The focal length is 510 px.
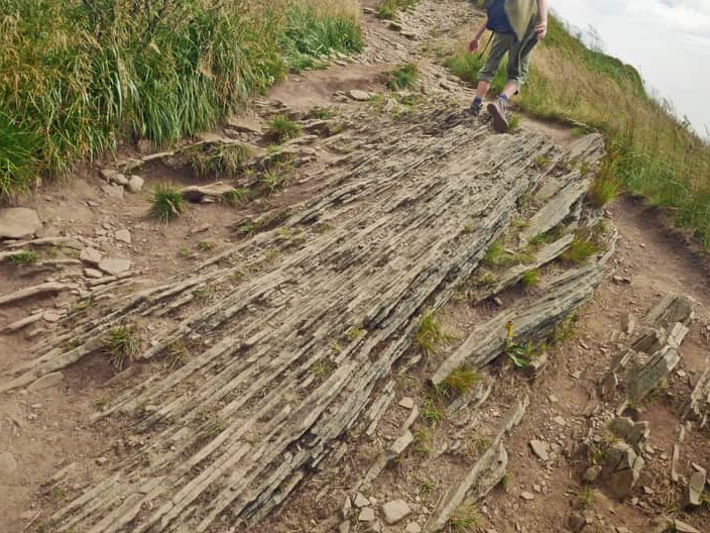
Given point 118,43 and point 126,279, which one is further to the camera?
point 118,43

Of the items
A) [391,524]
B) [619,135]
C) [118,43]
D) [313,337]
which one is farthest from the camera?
[619,135]

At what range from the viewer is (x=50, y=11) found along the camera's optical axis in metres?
5.98

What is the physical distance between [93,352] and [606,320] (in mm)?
4936

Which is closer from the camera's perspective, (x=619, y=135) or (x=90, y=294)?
(x=90, y=294)

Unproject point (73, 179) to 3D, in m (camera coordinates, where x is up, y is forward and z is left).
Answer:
(0.94, 5.45, 3.03)

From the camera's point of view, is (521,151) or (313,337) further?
(521,151)

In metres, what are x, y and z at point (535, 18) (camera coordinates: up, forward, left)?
(3.36, 6.93, -2.45)

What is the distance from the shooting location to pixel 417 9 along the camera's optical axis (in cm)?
1603

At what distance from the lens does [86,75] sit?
5.52 metres

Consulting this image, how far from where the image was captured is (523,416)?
4.29 meters

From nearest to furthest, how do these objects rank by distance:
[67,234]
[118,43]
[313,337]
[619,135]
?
[313,337] → [67,234] → [118,43] → [619,135]

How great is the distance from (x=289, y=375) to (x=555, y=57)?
13852mm

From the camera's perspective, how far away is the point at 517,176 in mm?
6438

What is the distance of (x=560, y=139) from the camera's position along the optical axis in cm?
836

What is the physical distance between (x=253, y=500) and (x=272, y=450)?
31 cm

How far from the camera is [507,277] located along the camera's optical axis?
5.26 metres

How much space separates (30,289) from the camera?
4.38m

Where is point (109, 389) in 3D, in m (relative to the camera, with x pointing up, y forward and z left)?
(-0.92, 3.80, 1.84)

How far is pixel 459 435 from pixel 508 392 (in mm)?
744

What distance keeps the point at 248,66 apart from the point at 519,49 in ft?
12.7

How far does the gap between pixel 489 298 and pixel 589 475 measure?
1846 millimetres

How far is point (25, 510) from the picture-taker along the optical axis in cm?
304
